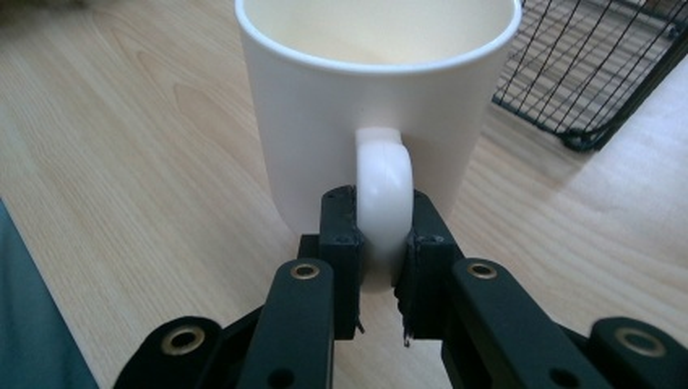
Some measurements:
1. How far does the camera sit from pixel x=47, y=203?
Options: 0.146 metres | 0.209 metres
0.209 metres
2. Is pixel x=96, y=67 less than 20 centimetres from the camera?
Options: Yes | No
No
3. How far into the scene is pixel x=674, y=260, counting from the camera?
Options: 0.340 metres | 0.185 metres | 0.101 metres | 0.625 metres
0.185 metres
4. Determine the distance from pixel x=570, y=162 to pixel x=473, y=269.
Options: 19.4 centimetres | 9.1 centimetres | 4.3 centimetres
19.4 centimetres
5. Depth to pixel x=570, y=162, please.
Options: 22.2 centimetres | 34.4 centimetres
22.2 centimetres
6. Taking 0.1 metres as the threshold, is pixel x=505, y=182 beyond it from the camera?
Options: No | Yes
Yes
